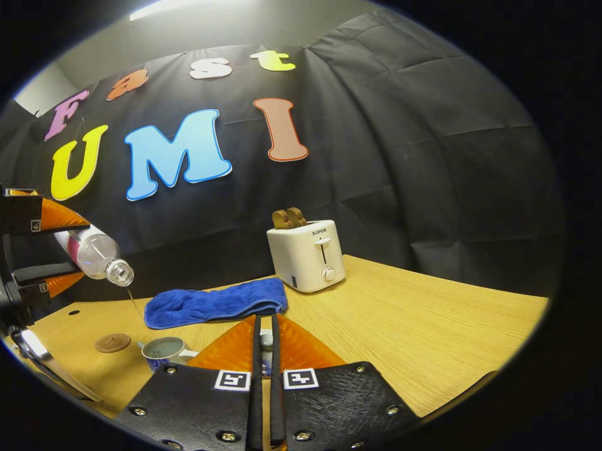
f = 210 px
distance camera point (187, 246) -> About 541 mm.
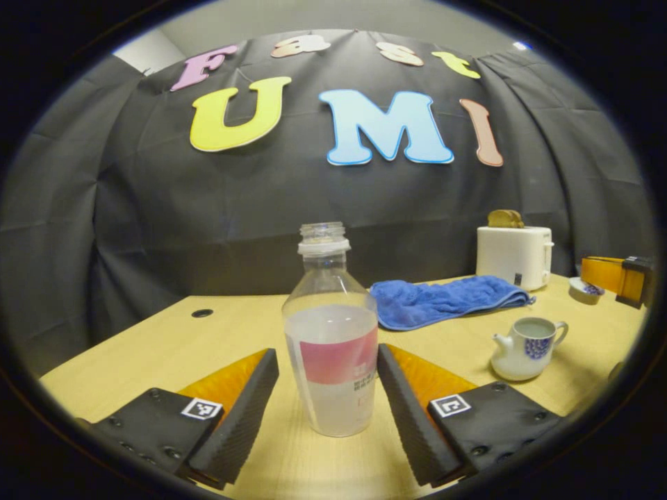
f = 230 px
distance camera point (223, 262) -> About 538 mm.
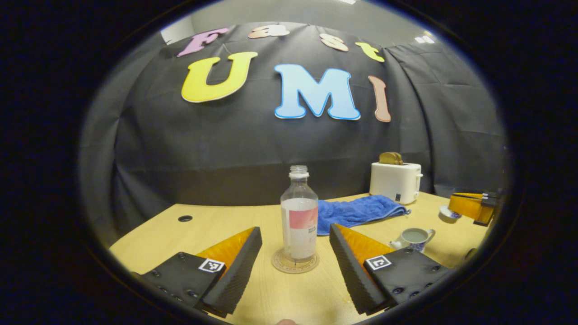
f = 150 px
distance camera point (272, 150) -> About 522 mm.
